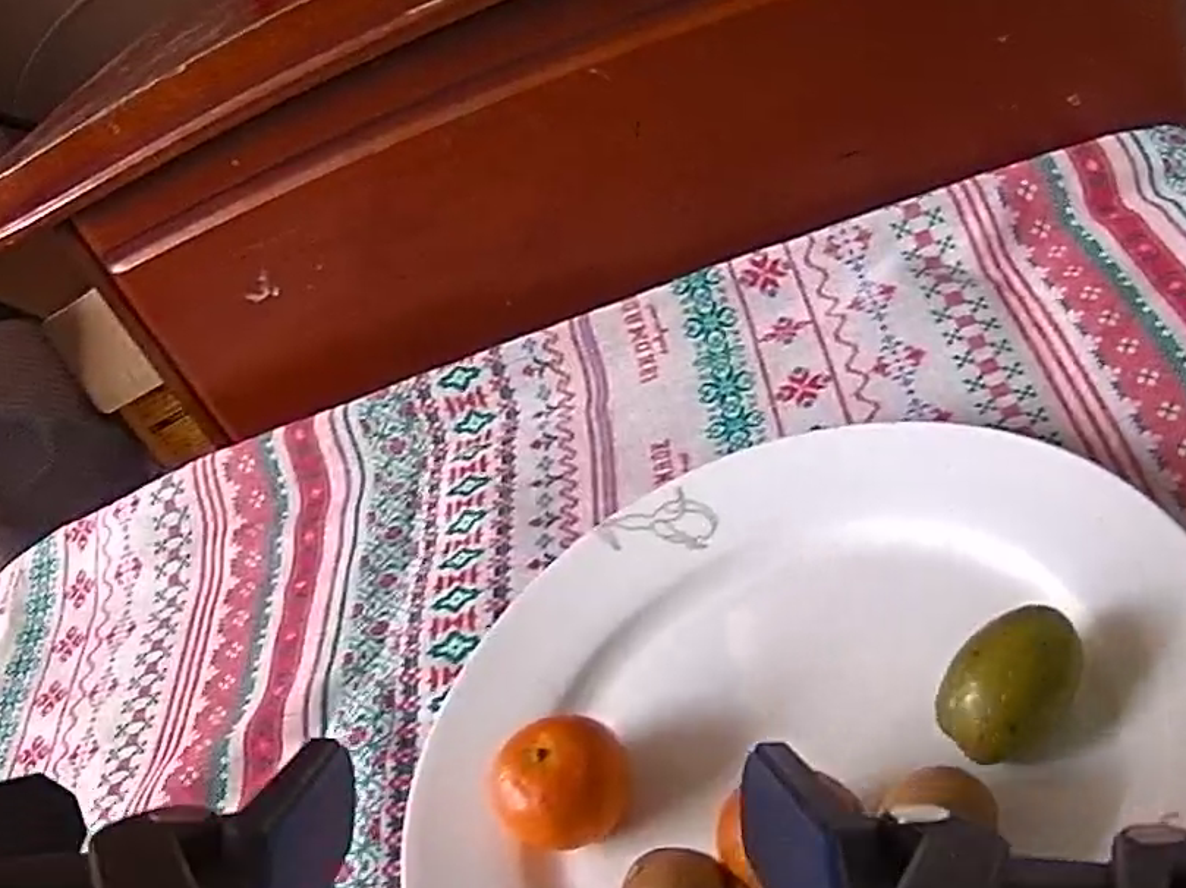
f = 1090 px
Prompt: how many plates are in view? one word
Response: One

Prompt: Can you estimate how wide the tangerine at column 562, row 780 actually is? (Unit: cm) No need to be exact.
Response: 3

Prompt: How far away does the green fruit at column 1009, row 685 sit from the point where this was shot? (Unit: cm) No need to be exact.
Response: 21

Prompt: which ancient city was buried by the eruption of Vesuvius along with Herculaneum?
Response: Pompeii was buried along with Herculaneum in 79 AD.

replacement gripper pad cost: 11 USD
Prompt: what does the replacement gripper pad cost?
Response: The replacement gripper pad costs 11 USD.

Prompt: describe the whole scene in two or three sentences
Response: A white plate holding a green oval fruit, orange citrus and some brownish round items sits on a cloth with red, green and white patterned stripes. Behind it is a glossy reddish-brown wooden panel, possibly part of a piece of furniture. Dark gripper fingers show along the bottom edge.

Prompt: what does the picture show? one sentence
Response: A gripper's view of a plate of fruit on a festive patterned cloth, next to reddish-brown wooden furniture.

